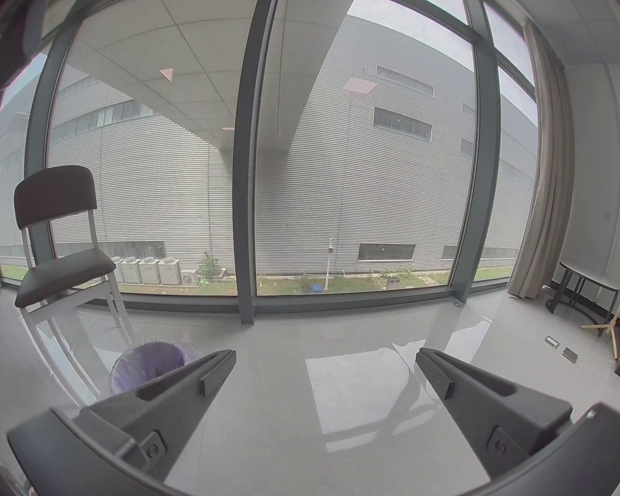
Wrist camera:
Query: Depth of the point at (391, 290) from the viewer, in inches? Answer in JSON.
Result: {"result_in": 46.9}
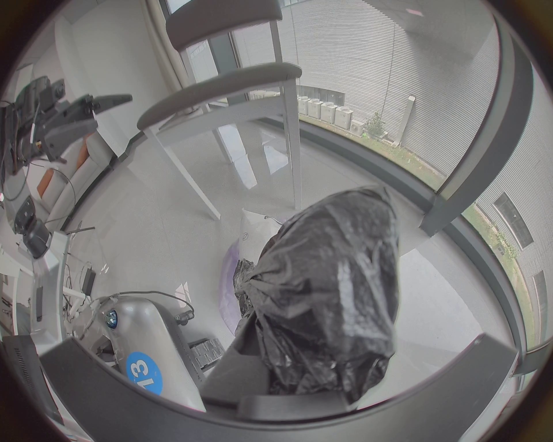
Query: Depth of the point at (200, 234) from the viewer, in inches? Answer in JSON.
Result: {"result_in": 22.1}
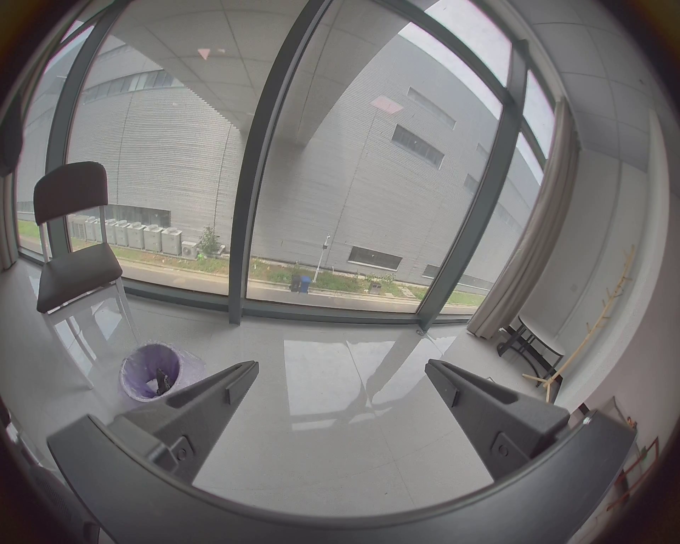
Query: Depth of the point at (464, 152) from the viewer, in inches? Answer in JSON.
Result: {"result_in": 36.2}
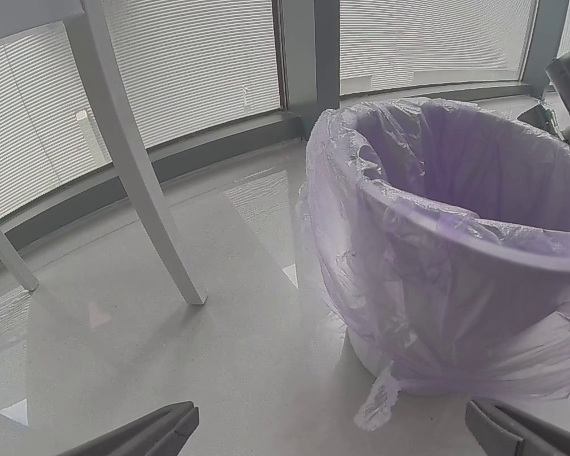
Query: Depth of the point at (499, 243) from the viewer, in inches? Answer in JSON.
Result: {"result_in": 3.8}
